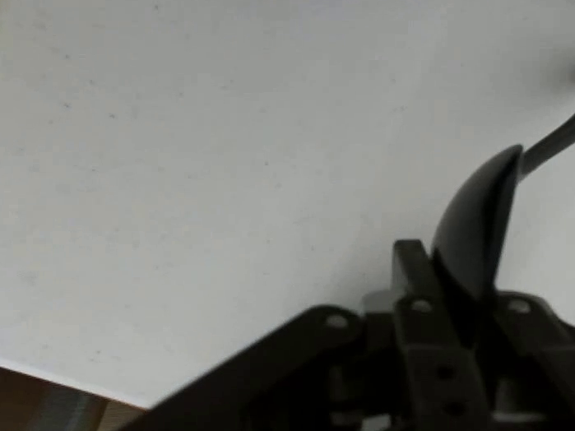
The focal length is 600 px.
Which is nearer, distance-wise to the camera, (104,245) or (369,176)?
(104,245)

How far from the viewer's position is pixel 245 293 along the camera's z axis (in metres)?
0.288

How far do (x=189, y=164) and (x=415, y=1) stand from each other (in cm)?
11.7

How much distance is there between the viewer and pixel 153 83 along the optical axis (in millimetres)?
221

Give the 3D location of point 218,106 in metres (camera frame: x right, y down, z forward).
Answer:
(-0.026, -0.042, 0.236)

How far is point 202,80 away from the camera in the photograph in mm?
228

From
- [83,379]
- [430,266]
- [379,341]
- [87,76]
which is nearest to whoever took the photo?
[379,341]

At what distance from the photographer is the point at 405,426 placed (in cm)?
9.1

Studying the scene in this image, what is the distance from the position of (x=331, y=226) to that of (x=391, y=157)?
0.147 ft

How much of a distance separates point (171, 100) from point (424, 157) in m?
0.134

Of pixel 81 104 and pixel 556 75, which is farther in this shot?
pixel 556 75

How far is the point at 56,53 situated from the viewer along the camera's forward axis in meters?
0.203

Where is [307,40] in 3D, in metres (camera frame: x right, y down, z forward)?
(0.008, -0.069, 0.240)

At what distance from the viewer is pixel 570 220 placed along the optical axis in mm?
385

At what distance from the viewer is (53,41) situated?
0.201 meters

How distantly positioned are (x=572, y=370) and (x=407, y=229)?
0.735ft

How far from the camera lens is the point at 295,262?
0.293 meters
